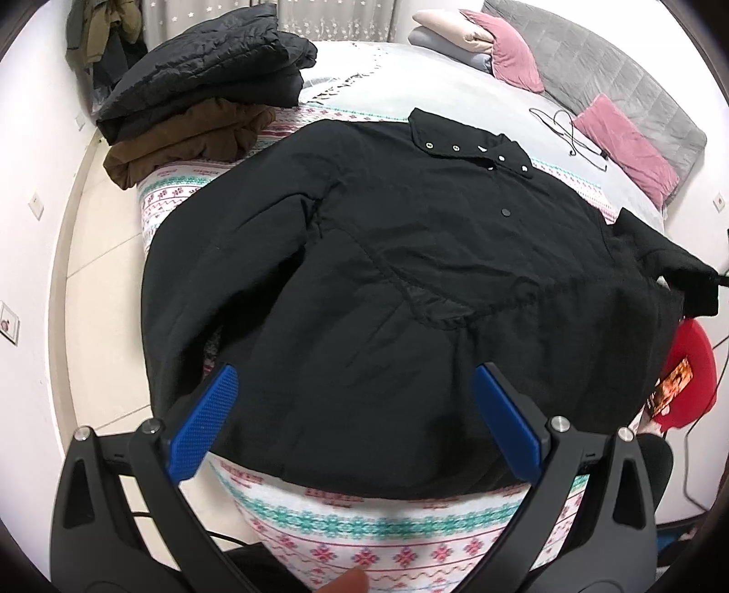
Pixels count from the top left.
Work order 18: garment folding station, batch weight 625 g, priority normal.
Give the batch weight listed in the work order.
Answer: 625 g
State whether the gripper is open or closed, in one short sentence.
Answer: The gripper is open.
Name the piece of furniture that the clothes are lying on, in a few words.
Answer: A bed with a patterned cover
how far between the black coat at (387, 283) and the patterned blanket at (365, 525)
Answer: 16.2 cm
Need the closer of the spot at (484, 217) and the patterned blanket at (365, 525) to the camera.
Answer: the patterned blanket at (365, 525)
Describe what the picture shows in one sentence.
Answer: A black garment is spread out in front of a gripper with blue pads, with folded clothes and pillows behind it.
